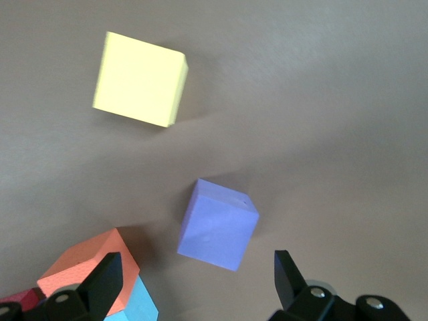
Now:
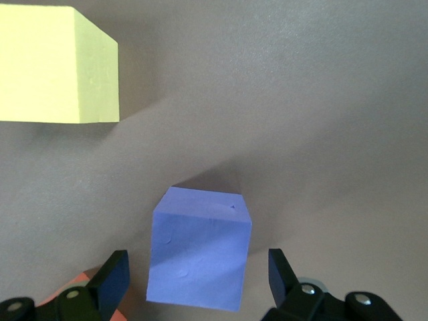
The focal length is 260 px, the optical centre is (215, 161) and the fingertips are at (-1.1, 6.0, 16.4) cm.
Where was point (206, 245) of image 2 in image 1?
[225, 224]
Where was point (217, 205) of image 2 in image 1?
[234, 199]
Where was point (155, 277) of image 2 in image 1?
[187, 238]
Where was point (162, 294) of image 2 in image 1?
[189, 251]
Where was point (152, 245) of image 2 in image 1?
[191, 217]
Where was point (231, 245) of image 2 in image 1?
[242, 227]
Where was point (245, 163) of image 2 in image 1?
[255, 170]
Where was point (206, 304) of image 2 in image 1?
[216, 263]
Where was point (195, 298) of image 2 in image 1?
[210, 257]
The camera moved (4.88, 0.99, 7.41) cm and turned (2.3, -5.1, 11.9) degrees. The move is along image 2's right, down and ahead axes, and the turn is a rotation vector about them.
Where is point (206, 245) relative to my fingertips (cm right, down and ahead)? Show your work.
Match in image 1: (225, 224)
Lens distortion: small
Without the rotation = (225, 224) rotated by (-2.3, 5.1, -11.9) degrees = (263, 230)
Shift in x = 263 - 206 = 57 px
Pixels from centre = 263 - 215 = 48 px
Depth = (focal length * move right - pixels from centre * move ahead) / shift = (260 * 4.88 - 48 * 7.41) / 57 = (1268.8 - 355.68) / 57 = 913.12 / 57 = 16.0 cm
Right of the camera = (x - centre x) * depth / focal length = (206 - 215) * 16.0 / 260 = -0.6 cm
Down from the camera = (y - centre y) * depth / focal length = (245 - 161) * 16.0 / 260 = 5.2 cm
From the fingertips = (right, down, depth) - fingertips = (-0.6, 5.2, 16.0) - (-1.1, 6.0, 16.4) = (0.5, -0.8, -0.4) cm
If I closed now, would that point be between the fingertips? yes
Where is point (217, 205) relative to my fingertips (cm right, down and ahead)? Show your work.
Match in image 1: (234, 199)
Lens distortion: small
Without the rotation = (234, 199) rotated by (-2.3, 5.1, -11.9) degrees = (266, 203)
Shift in x = 266 - 217 = 49 px
Pixels from centre = 266 - 215 = 51 px
Depth = (focal length * move right - pixels from centre * move ahead) / shift = (260 * 4.88 - 51 * 7.41) / 49 = (1268.8 - 377.91) / 49 = 890.89 / 49 = 18.2 cm
Right of the camera = (x - centre x) * depth / focal length = (217 - 215) * 18.2 / 260 = 0.1 cm
Down from the camera = (y - centre y) * depth / focal length = (205 - 161) * 18.2 / 260 = 3.1 cm
From the fingertips = (right, down, depth) - fingertips = (0.1, 3.1, 18.2) - (-1.1, 6.0, 16.4) = (1.2, -2.9, 1.8) cm
If I closed now, would that point be between the fingertips? no
